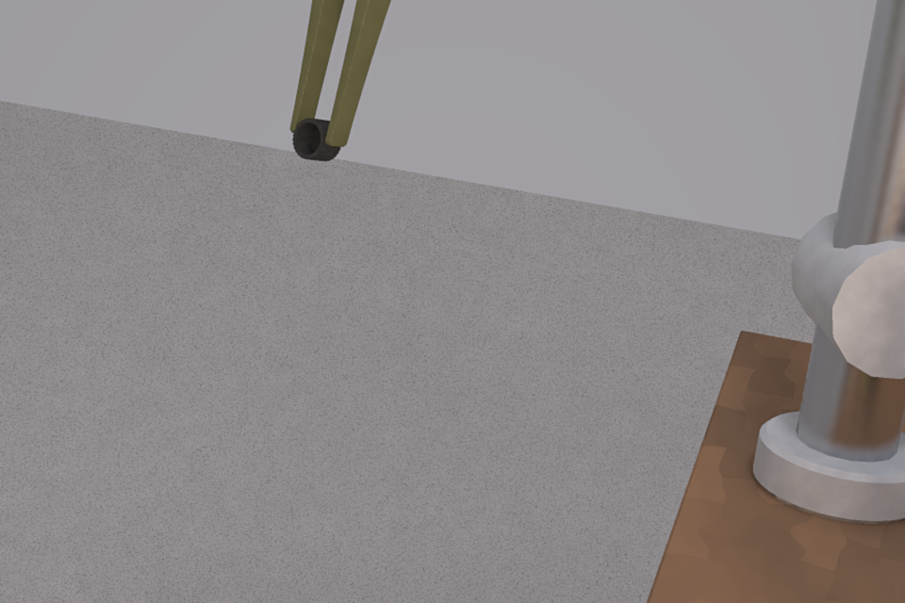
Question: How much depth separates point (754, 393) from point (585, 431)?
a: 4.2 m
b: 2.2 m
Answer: b: 2.2 m

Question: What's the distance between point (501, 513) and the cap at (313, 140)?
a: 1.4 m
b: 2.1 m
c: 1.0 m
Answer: b: 2.1 m

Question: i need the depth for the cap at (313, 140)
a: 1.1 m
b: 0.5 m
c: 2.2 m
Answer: a: 1.1 m

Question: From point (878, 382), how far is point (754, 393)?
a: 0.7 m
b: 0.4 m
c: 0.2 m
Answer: c: 0.2 m

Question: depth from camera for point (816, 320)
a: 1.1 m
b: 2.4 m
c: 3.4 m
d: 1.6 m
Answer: a: 1.1 m

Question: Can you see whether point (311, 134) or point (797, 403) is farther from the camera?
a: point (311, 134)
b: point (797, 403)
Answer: b: point (797, 403)

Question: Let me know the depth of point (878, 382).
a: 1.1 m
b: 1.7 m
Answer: a: 1.1 m

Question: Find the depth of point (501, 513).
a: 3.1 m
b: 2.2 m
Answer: a: 3.1 m

